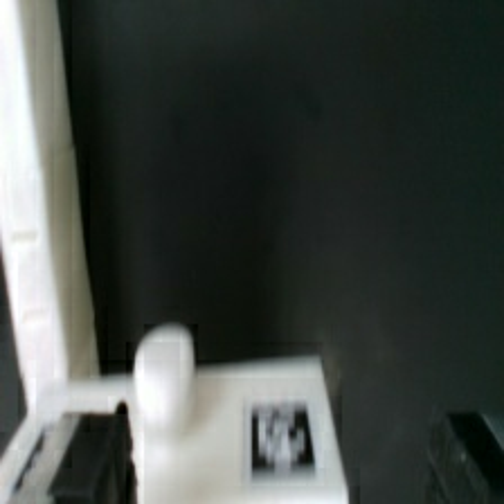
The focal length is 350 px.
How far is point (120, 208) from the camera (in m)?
0.178
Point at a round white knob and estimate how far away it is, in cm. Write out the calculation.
Pixel: (163, 374)
Endpoints: (133, 378), (192, 378)
Size in the image = 192 - 133 = 59 px
Physical size ~ 1.8 cm
Depth = focal length * physical size / size in the image = 350 * 1.8 / 59 = 10.7 cm
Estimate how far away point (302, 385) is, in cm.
12.9
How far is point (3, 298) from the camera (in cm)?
18.6
